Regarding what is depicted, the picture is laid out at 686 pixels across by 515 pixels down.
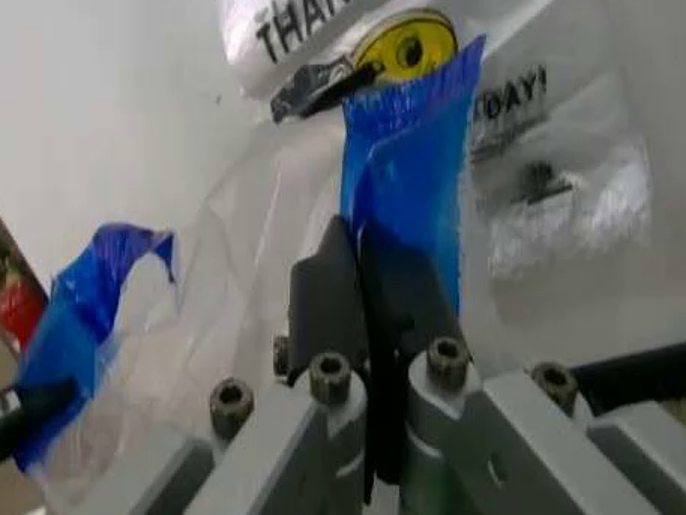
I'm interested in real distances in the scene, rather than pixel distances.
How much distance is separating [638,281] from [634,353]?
70 mm

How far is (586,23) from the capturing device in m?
0.380

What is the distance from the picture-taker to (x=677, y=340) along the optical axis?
0.525 meters

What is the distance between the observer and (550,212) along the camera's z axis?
0.438 meters

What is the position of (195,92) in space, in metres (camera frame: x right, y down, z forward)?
(-0.185, -0.156, 0.594)

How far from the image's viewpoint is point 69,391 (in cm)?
28.5

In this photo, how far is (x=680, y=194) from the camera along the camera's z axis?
0.466 m

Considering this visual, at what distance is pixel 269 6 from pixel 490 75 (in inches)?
8.35

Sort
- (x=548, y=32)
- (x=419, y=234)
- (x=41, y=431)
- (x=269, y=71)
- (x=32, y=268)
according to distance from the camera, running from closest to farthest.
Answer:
(x=419, y=234) < (x=41, y=431) < (x=548, y=32) < (x=269, y=71) < (x=32, y=268)

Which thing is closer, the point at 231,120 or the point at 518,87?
the point at 518,87

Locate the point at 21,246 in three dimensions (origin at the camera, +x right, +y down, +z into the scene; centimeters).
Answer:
(-58.3, -1.4, 83.4)

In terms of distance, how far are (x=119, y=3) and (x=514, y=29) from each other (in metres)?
0.465

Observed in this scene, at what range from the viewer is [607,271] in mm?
519

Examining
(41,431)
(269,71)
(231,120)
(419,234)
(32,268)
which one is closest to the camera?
(419,234)

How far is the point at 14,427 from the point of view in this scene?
0.860 feet

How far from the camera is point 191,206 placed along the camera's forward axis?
0.668m

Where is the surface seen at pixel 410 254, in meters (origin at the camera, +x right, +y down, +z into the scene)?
(0.017, -0.001, 0.126)

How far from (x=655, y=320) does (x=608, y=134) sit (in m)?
0.203

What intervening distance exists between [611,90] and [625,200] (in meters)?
0.069

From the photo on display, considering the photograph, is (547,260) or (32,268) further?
(32,268)

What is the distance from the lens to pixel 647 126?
0.450 m

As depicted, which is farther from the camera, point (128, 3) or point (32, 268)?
point (32, 268)

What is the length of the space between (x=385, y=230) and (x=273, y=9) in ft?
1.256
